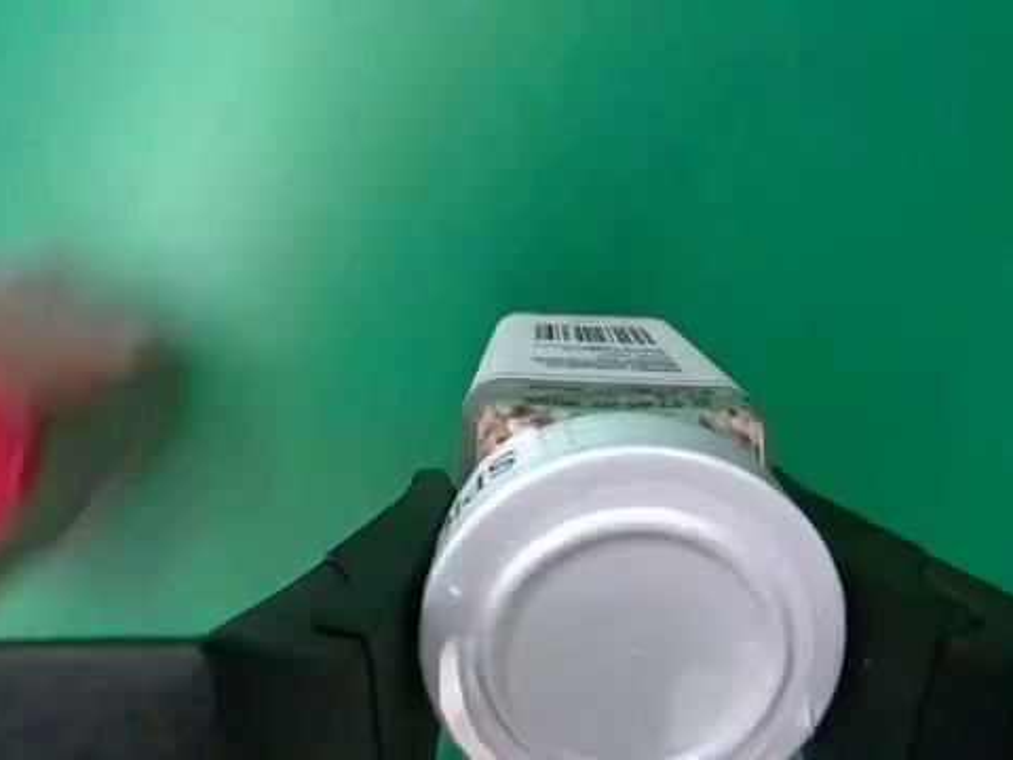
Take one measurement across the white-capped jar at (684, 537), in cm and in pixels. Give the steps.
Real span ≈ 3.8 cm
Edge pixels: (442, 537), (817, 537)
Apparent span = 817 − 442 = 375 px
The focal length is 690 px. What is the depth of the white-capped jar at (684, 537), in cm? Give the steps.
Depth = focal length × real span ÷ apparent span = 690 × 3.8 ÷ 375 = 7.0 cm
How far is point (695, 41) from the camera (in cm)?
19.9
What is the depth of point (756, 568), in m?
0.067
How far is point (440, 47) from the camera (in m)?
0.176
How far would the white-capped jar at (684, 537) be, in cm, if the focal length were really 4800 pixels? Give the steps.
Depth = focal length × real span ÷ apparent span = 4800 × 3.8 ÷ 375 = 48.6 cm
